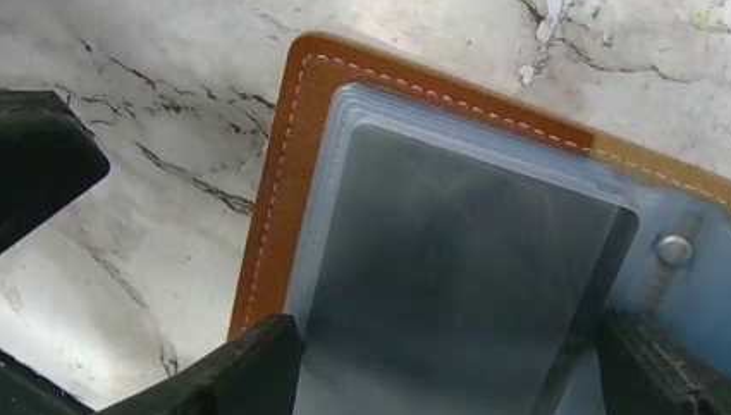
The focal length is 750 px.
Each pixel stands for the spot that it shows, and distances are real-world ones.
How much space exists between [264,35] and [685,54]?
78mm

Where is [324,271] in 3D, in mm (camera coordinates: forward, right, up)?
(153, -8, -13)

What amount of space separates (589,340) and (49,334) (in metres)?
0.133

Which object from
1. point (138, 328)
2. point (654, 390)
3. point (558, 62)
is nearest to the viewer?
point (654, 390)

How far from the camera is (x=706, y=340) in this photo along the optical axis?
134 mm

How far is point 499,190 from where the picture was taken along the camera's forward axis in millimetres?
137

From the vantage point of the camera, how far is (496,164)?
0.444 feet

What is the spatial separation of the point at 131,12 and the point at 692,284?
12.1 cm

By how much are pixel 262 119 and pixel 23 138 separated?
60mm

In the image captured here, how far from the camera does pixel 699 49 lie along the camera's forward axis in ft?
0.401

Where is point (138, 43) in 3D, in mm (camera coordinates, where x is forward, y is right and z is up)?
(157, -44, 32)

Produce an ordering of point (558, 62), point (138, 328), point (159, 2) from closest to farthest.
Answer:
1. point (558, 62)
2. point (159, 2)
3. point (138, 328)

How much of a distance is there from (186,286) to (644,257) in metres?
0.102

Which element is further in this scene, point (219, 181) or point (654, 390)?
point (219, 181)

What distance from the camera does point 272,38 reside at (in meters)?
0.148

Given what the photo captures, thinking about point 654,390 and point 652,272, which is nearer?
point 654,390

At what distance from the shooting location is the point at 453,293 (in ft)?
0.483

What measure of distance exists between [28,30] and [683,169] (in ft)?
0.437

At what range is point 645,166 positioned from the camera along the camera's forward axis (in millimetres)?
133

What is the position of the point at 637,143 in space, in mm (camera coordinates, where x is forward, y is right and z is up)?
(132, 50, 12)

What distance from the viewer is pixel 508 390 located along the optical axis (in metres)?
0.153

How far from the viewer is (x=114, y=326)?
189 millimetres

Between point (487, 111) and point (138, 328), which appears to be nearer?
point (487, 111)
